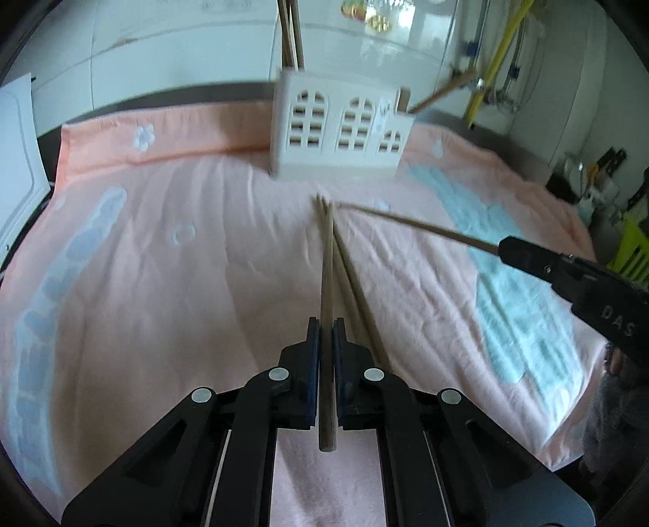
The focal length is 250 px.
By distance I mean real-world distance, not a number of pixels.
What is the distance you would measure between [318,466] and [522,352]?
205 millimetres

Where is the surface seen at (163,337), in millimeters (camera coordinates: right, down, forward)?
(-112, 52, 139)

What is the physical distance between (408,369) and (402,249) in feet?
0.415

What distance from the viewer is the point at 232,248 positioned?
0.207m

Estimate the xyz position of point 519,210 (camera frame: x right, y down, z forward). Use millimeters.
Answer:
(394, -107, 393)

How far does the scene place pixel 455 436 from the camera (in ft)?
0.157

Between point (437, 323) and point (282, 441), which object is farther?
point (437, 323)

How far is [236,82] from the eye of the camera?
302 mm

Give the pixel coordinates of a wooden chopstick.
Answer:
[327,268]

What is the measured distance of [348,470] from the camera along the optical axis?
0.104 metres

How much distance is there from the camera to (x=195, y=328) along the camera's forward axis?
0.492 feet

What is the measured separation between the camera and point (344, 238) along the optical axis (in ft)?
0.793

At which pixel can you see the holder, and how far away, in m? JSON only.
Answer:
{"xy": [341, 130], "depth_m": 0.277}

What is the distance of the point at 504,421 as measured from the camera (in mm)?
126

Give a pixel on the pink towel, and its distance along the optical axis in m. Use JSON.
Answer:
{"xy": [203, 284], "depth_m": 0.176}

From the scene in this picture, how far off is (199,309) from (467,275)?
0.829ft

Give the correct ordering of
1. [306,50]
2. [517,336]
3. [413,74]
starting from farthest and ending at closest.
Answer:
[413,74] → [306,50] → [517,336]

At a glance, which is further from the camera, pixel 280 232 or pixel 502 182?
pixel 502 182

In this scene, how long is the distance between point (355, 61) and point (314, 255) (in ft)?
1.206

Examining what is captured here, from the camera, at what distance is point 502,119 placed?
47.2 cm
